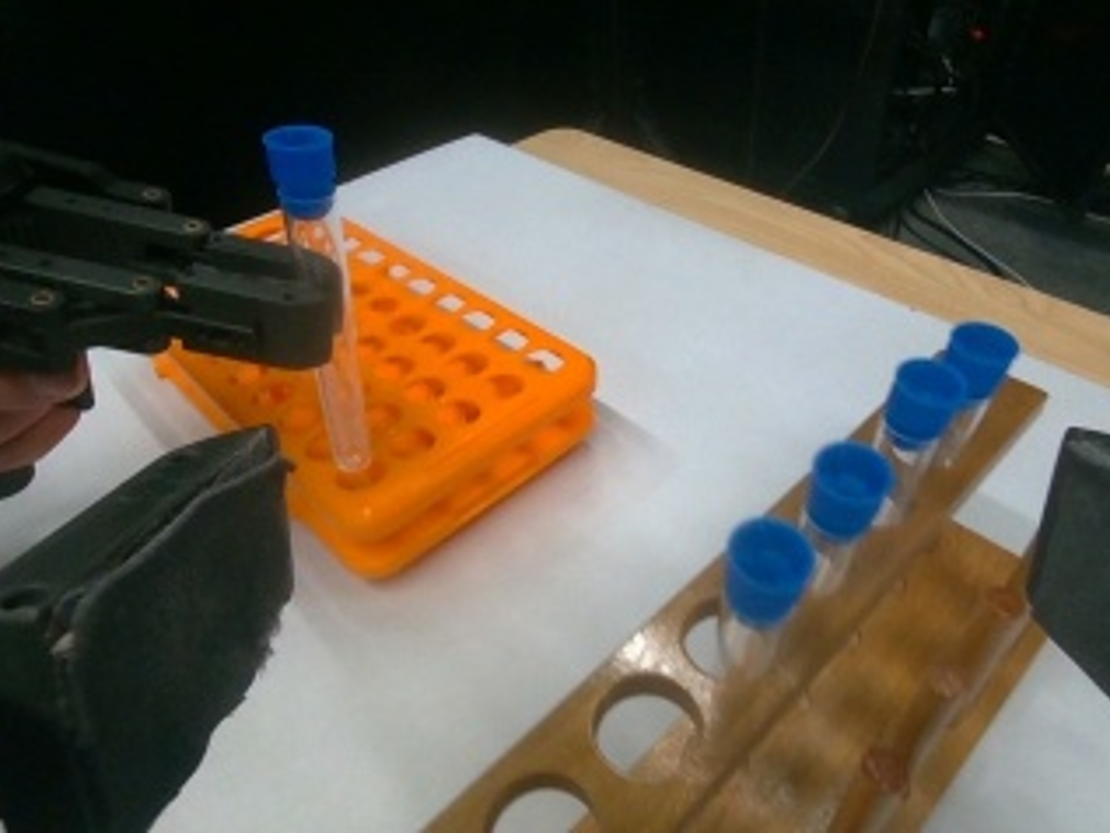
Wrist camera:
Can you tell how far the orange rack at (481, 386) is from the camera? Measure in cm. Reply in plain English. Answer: The orange rack at (481, 386) has a depth from the camera of 31.0 centimeters.
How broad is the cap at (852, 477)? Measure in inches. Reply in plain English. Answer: To grasp the cap at (852, 477), the gripper must open about 0.6 inches.
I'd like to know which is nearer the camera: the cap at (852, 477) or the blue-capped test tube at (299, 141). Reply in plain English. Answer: Depth-wise, of the cap at (852, 477) and the blue-capped test tube at (299, 141), the nearer is the cap.
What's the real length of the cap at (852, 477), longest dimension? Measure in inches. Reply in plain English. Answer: The estimate for the length of the cap at (852, 477) is 0.8 inches.
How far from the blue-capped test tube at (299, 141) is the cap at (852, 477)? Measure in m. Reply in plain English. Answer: A straight line from the cap at (852, 477) to the blue-capped test tube at (299, 141) would be 0.157 meters long.
